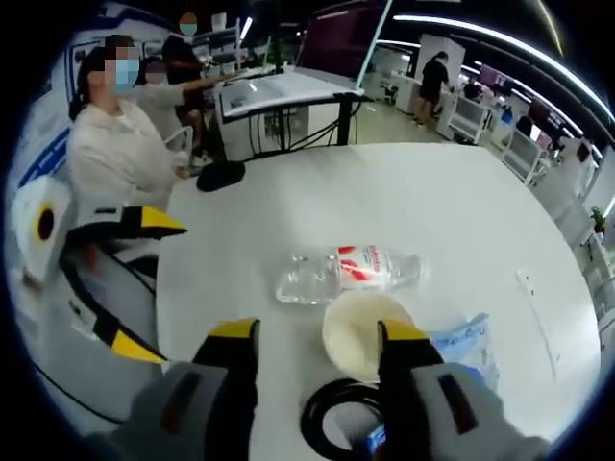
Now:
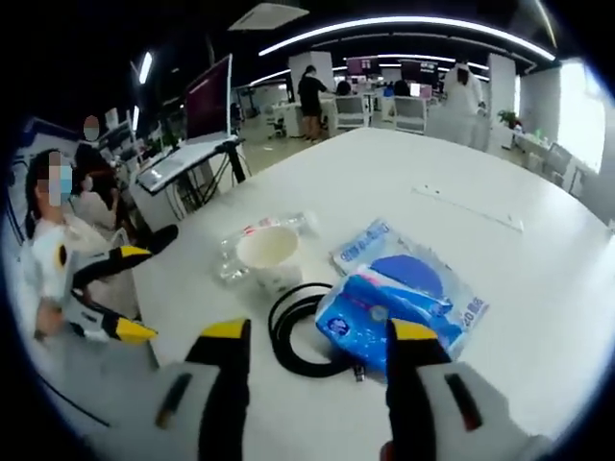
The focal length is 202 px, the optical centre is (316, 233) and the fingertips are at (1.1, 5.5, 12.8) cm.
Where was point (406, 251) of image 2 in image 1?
[481, 365]
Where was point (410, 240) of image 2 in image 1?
[492, 355]
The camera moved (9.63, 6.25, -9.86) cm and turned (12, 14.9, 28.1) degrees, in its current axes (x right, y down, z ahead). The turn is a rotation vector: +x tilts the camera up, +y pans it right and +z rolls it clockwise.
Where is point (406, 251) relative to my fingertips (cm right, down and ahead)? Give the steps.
Match in image 1: (481, 365)
Lens distortion: too large to triangulate
Depth ≈ 26.9 cm
Right of the camera ≈ 13.0 cm
Down from the camera ≈ 2.6 cm
From the fingertips = (right, down, depth) - fingertips = (13.0, 2.6, 26.9) - (1.1, 5.5, 12.8) = (11.9, -2.9, 14.1) cm
Between the fingers? no
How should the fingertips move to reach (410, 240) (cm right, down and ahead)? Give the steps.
Match in image 1: (492, 355)
Lens distortion: too large to triangulate
Depth ≈ 28.0 cm
Right of the camera ≈ 14.2 cm
Down from the camera ≈ 1.1 cm
From the fingertips = (right, down, depth) - fingertips = (14.2, 1.1, 28.0) - (1.1, 5.5, 12.8) = (13.1, -4.4, 15.2) cm
Between the fingers? no
